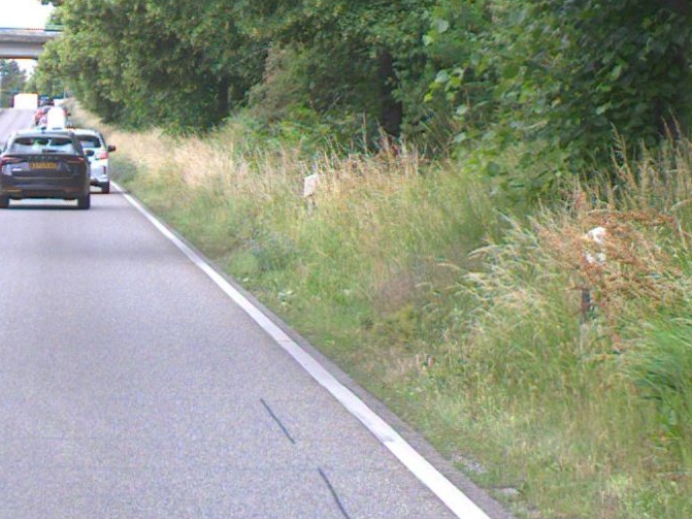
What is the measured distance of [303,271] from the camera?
3472cm

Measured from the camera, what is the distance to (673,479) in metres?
14.7

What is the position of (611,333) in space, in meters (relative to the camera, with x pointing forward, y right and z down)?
(17.67, 1.31, 0.36)

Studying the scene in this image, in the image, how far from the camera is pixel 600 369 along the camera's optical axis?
18.0 metres

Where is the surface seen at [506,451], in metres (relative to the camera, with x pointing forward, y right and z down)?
(16.67, 0.75, 0.89)

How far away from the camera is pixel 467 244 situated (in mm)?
27699

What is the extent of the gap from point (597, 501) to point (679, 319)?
6.51 feet

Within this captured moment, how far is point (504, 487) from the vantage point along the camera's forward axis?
15.1 meters

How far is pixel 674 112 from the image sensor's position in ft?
75.8

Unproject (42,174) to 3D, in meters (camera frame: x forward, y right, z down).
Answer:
(64.56, -5.54, -1.53)

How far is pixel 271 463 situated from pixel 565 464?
142cm

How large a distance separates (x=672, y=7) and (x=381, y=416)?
18.0 ft

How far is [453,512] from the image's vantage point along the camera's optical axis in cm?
1417

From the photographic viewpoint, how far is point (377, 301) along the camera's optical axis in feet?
97.1

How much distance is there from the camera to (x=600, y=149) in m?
23.4

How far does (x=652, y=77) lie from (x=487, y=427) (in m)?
5.90

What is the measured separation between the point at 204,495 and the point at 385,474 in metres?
1.25
